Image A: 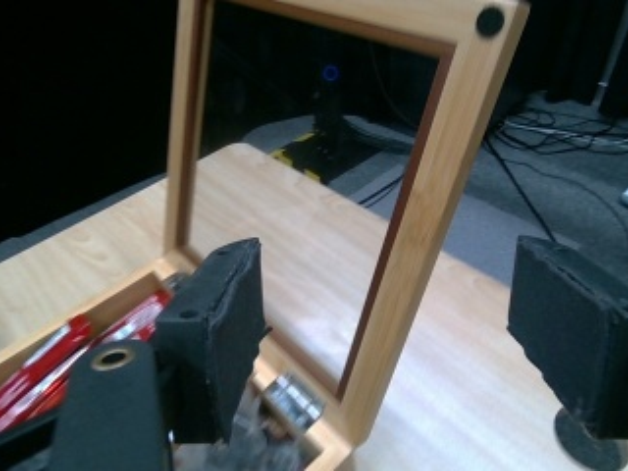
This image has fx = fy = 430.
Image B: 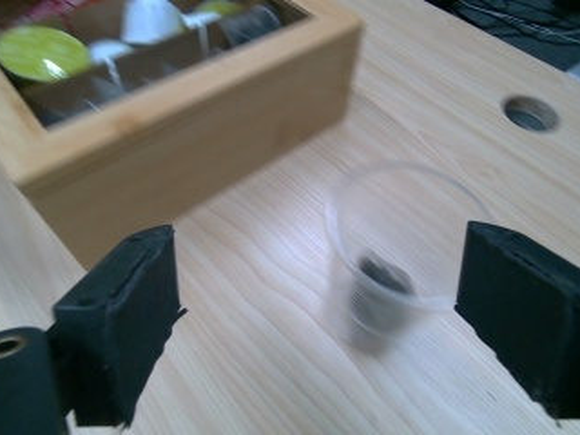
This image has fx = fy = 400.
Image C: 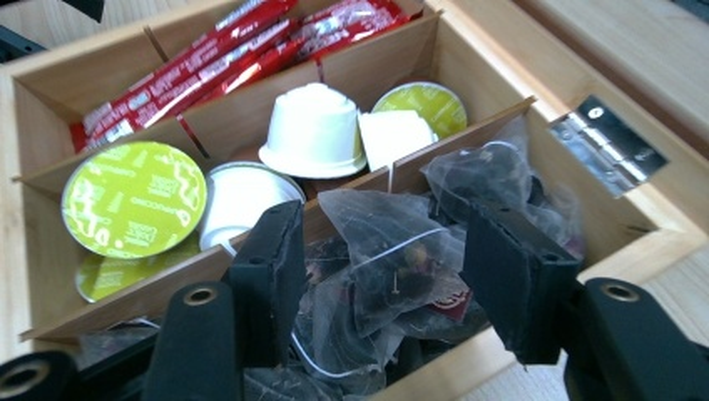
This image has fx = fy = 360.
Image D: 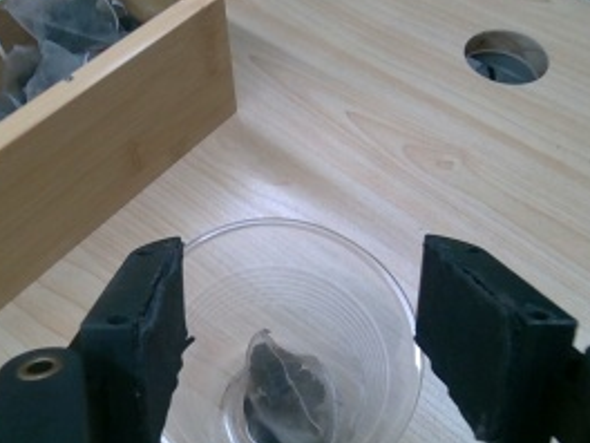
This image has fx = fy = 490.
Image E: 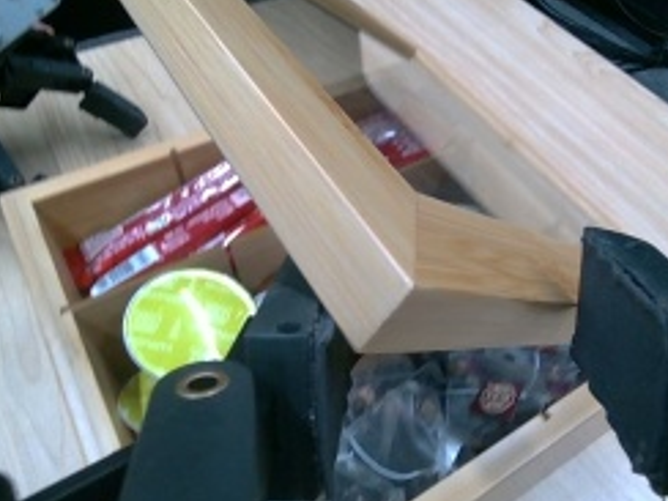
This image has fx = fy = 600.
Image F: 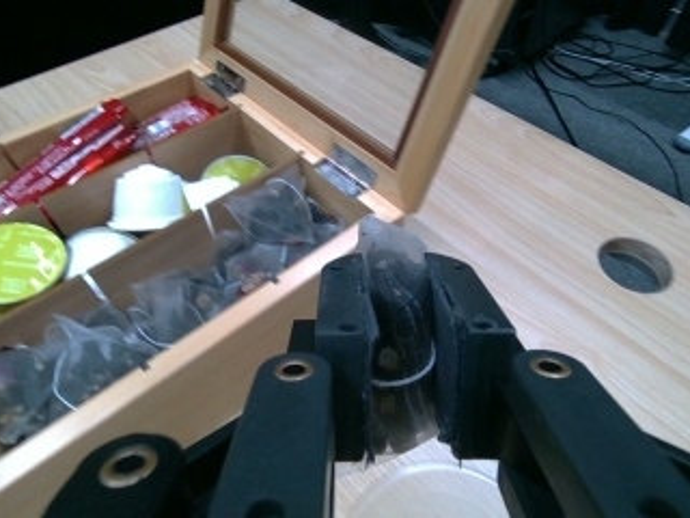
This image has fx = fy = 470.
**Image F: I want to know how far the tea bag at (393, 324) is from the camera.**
0.089 m

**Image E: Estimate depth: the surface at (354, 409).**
0.242 m

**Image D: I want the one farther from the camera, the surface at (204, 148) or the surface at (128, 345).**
the surface at (204, 148)

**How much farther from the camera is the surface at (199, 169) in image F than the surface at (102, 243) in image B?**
0.093 m

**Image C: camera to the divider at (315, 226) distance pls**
0.146 m

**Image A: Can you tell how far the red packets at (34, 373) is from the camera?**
0.309 m

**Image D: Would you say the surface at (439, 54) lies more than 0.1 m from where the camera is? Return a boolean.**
true

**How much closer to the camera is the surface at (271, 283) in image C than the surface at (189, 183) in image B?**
0.185 m

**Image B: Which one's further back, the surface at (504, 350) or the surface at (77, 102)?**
the surface at (77, 102)

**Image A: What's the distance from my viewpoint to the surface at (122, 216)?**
0.539 m

